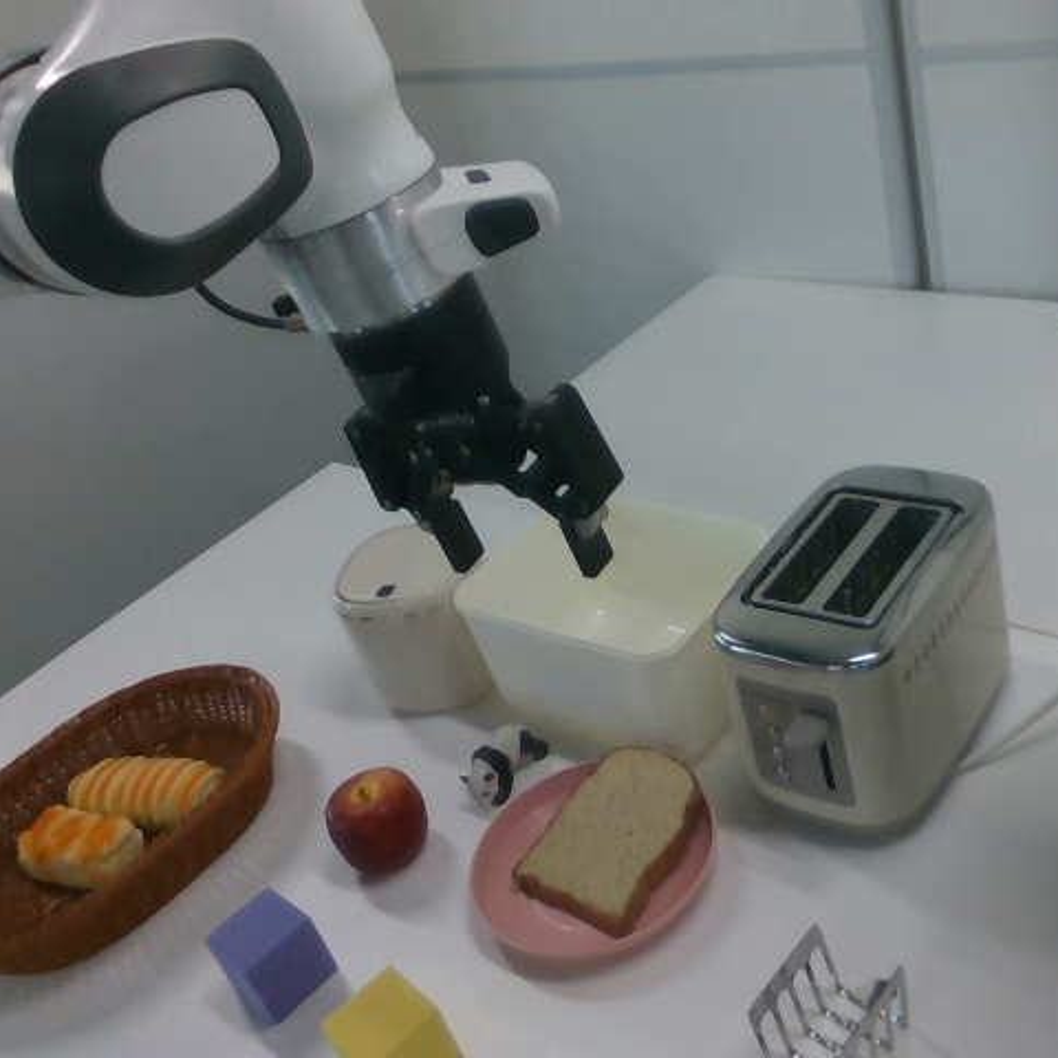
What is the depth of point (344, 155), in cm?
56.8
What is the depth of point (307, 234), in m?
0.579
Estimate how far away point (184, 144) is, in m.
0.508
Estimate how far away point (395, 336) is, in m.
0.614
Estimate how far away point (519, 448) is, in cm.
66.8
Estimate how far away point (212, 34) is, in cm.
52.4
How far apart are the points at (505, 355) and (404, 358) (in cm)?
5.7
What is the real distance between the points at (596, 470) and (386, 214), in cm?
16.0
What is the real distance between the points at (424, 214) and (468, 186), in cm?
2.9
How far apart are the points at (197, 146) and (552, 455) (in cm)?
21.1
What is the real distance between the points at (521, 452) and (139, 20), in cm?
25.7
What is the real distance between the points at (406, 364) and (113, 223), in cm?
15.0
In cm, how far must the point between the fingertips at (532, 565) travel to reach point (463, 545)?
4.5
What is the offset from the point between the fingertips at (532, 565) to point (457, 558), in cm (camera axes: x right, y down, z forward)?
-4.3, -0.3, 1.4
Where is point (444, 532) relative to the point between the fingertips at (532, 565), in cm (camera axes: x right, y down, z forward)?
-4.9, -1.8, 0.6
